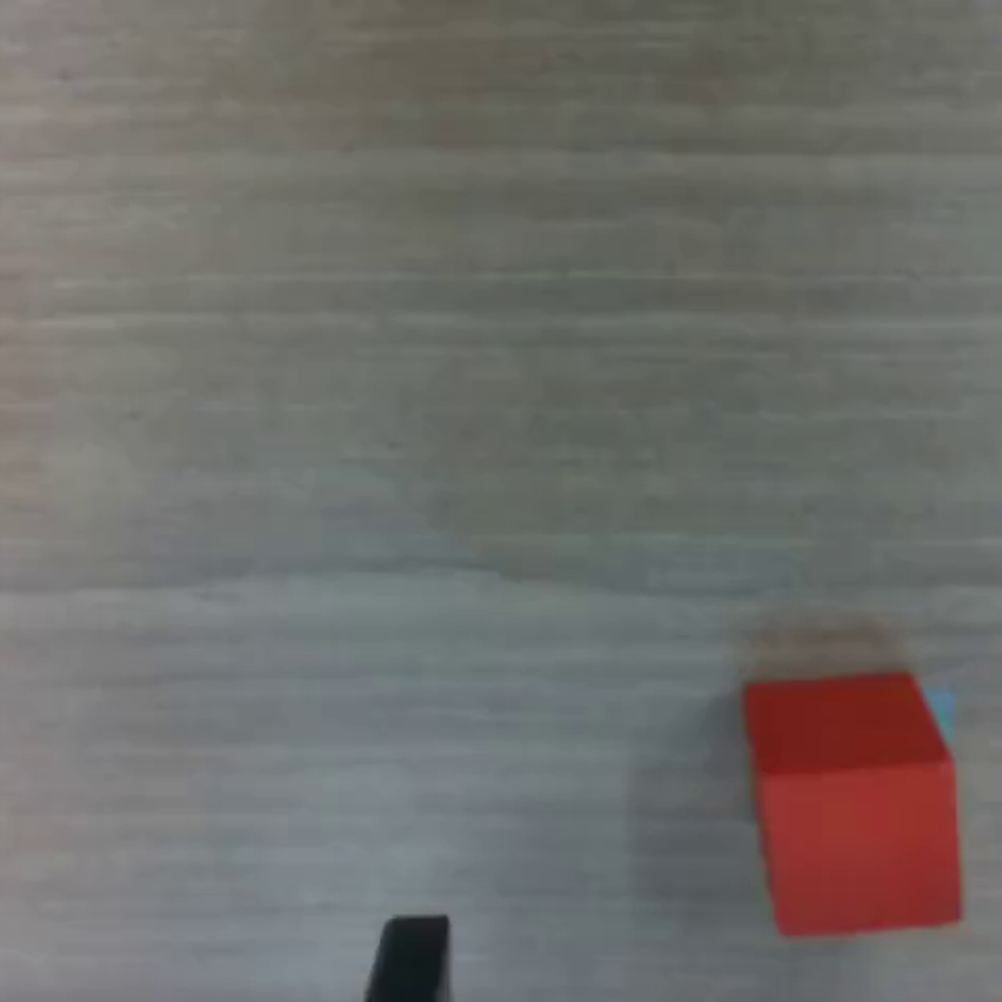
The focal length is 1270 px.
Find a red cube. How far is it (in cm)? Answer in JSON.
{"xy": [854, 767], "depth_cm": 16.7}
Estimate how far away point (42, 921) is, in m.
0.21
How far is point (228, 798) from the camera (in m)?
0.20
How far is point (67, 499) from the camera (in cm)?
18.7
